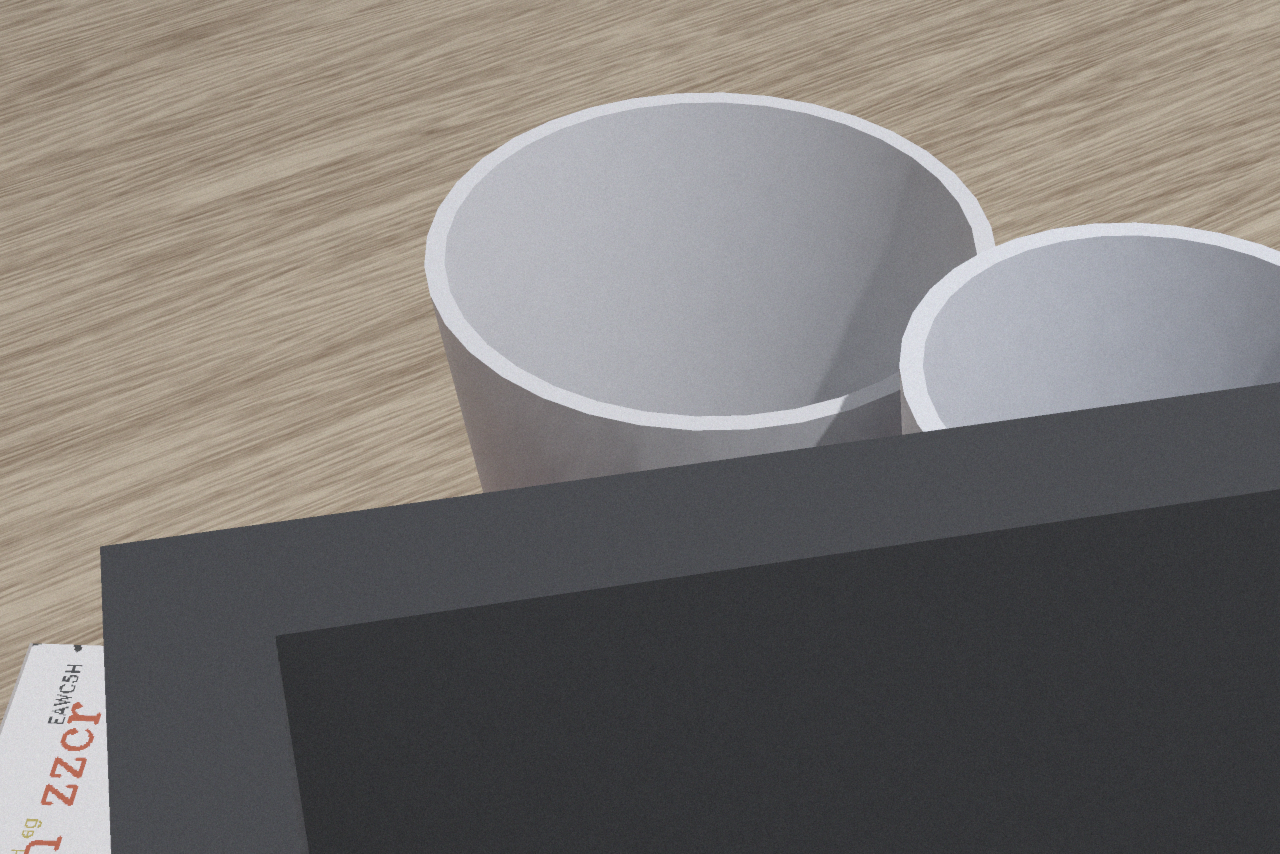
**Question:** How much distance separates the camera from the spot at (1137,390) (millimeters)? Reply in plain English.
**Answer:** The camera depth at the spot at (1137,390) is 340mm.

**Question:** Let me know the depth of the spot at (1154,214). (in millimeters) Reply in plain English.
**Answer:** Along the camera's viewing axis, the spot at (1154,214) is 1724mm out.

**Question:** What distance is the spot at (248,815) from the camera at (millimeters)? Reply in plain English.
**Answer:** The spot at (248,815) has a depth from the camera of 171mm.

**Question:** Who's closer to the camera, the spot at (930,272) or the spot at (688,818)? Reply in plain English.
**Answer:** Between the spot at (930,272) and the spot at (688,818), the one closer to the camera is the spot at (688,818).

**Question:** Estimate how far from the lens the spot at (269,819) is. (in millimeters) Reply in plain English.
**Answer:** Judging by eye, the spot at (269,819) is 171mm from the camera.

